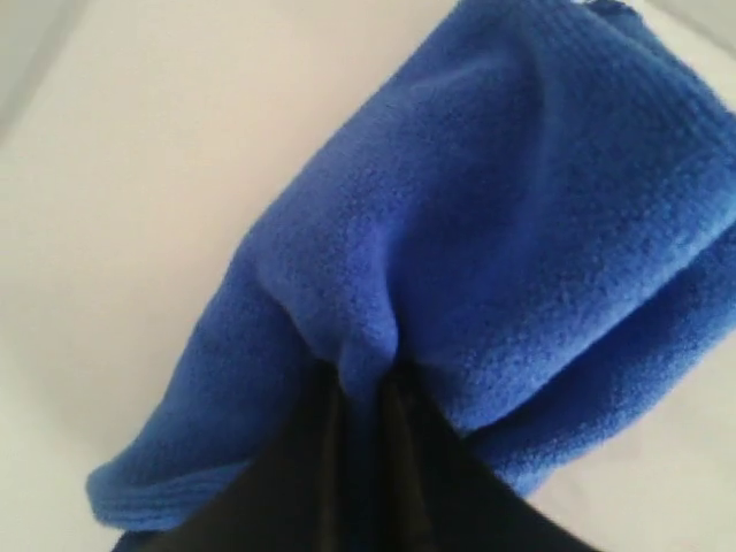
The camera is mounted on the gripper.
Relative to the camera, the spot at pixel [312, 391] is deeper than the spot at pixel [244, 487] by 3.0 cm.
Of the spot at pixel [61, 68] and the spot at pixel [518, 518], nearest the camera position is the spot at pixel [518, 518].
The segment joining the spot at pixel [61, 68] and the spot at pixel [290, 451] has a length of 13.7 cm.
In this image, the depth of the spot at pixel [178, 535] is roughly 6.0 cm.
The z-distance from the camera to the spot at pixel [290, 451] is 8.1 cm.
